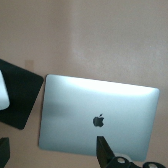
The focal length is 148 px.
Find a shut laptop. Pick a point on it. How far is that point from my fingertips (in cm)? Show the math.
Where the fingertips would meet: pixel (53, 139), depth ≈ 16.4 cm
Shut laptop: pixel (98, 117), depth ≈ 39.7 cm
Forward = object depth - fingertip depth = 39.7 - 16.4 = 23.3 cm
Right of the fingertips ≈ 10.5 cm
Down from the fingertips ≈ 2.7 cm
Distance = sqrt(forward^2 + right^2 + down^2) = sqrt(23.3^2 + 10.5^2 + 2.7^2) = 25.7 cm
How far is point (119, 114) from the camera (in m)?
0.396
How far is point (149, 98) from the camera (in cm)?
39.2
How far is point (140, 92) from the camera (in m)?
0.391
